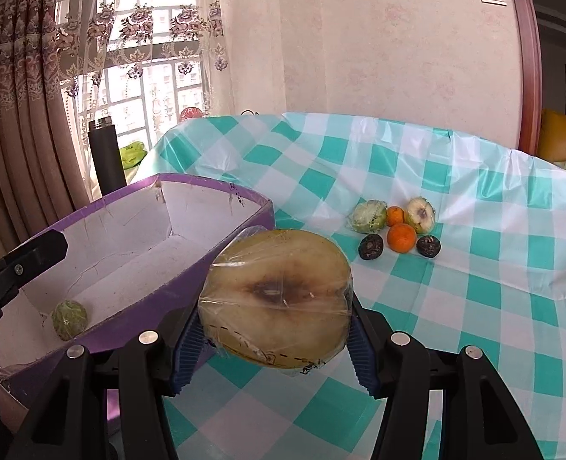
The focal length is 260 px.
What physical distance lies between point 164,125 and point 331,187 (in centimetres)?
98.4

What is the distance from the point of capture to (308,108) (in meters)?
0.95

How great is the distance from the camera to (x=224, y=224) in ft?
1.15

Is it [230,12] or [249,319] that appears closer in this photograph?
[249,319]

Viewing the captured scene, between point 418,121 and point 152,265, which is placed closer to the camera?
point 152,265

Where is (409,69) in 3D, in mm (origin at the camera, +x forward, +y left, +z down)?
(691, -437, -540)

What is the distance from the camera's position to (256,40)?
0.83 meters

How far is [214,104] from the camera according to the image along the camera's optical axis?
1.14 meters

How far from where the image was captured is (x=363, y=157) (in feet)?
1.60

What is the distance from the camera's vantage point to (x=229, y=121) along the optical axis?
464mm

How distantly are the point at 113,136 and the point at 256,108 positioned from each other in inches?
26.87

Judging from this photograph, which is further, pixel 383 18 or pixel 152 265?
pixel 383 18

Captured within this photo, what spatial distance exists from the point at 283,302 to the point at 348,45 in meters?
1.06

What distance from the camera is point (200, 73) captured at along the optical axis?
3.383 ft

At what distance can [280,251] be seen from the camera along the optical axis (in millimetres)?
109

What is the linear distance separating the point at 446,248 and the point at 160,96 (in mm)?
1225

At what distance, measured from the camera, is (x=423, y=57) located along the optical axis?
0.63 meters

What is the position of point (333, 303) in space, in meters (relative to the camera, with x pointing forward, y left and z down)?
(0.096, -0.019, 0.028)

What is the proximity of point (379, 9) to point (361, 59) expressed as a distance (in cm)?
22.5

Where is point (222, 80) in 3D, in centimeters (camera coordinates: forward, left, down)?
(104.2, 27.5, -68.8)

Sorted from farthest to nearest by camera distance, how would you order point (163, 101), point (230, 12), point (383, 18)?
point (163, 101), point (230, 12), point (383, 18)

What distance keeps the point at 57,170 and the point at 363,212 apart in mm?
842

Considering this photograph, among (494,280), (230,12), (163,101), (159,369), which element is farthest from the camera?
(163,101)
